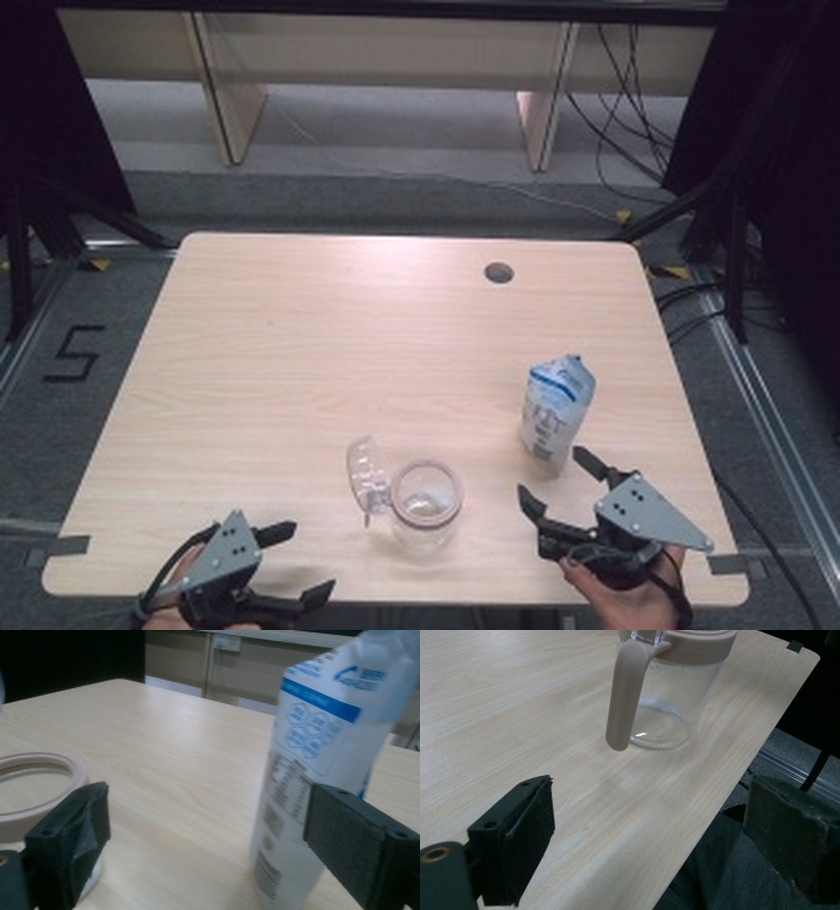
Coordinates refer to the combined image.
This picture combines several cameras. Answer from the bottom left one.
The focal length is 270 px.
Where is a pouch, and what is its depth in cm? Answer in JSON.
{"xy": [316, 760], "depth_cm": 14.2}
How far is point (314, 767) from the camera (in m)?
0.143
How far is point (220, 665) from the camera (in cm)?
165.8
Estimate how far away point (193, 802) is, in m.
0.307
